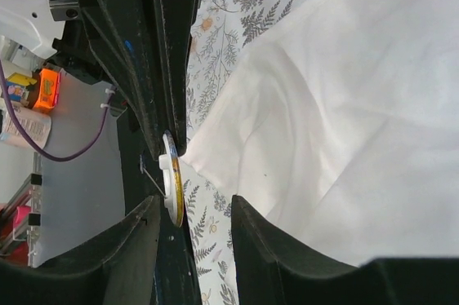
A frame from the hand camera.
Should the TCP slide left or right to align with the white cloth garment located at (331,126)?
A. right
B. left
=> A.
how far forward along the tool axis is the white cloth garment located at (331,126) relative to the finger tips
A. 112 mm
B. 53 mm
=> A.
